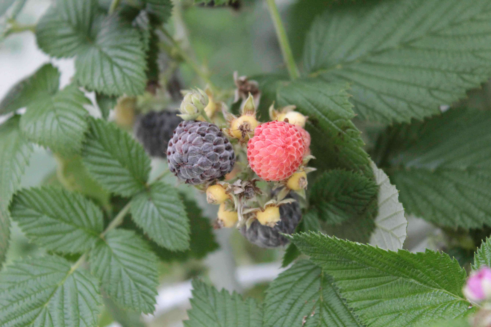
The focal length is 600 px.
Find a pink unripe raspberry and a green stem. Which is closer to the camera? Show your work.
Pink unripe raspberry: at (275, 150), depth ~ 10.7 cm
Green stem: at (187, 58), depth ~ 15.4 cm
Depths: 10.7 < 15.4
Closer: pink unripe raspberry
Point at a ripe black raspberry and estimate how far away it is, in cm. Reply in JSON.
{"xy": [199, 152], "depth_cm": 10.9}
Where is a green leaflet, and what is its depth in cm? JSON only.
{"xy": [328, 123], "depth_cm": 12.3}
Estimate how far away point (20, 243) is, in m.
0.22
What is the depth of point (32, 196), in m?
0.14
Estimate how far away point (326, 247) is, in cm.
11.1
